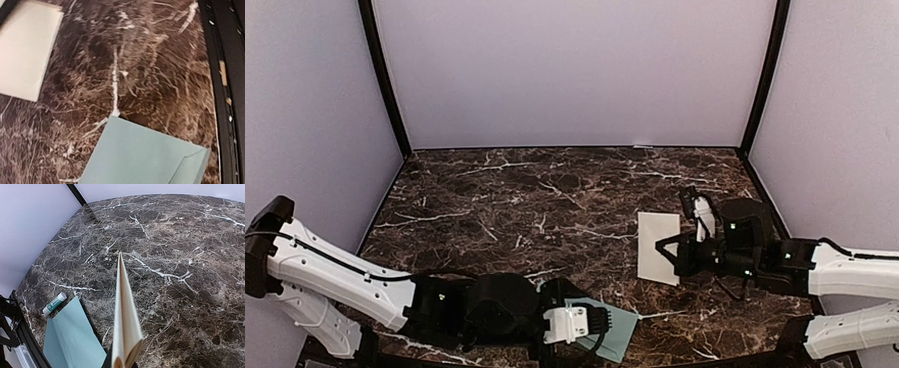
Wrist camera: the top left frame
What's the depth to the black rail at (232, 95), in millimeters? about 221 mm
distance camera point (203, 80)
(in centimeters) about 24.2 cm
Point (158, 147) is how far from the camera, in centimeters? about 22.9 cm
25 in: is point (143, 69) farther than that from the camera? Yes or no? no
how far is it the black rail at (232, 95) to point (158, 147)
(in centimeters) about 9.1 cm
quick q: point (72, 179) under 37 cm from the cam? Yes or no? yes
